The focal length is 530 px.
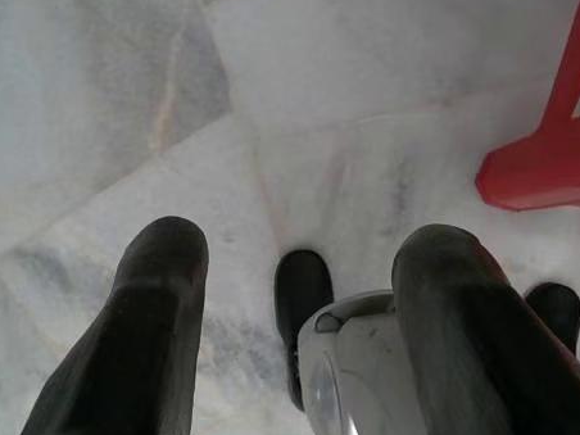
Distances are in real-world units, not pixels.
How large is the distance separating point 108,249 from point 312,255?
0.832ft

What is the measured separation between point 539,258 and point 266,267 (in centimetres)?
33.9

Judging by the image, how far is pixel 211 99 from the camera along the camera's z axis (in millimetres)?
638

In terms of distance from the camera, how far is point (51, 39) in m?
0.633

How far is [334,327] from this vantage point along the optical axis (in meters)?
0.353

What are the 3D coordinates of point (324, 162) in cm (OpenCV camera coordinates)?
(4.1, -6.8, 64.4)

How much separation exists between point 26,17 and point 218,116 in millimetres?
268

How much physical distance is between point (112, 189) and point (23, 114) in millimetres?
144

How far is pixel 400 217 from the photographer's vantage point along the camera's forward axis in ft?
2.129

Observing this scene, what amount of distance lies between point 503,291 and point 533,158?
52.3cm

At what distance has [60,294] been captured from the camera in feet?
2.090

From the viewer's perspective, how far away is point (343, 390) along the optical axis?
29.8 cm

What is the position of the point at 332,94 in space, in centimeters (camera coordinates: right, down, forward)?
(5.2, -15.1, 64.4)

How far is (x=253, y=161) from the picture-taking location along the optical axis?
2.101ft

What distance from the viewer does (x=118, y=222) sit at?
0.637 meters

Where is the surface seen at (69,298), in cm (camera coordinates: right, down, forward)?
(-27.7, 10.1, 63.7)

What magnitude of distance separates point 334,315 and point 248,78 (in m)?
0.374

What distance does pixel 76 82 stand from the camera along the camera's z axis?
63.3 centimetres
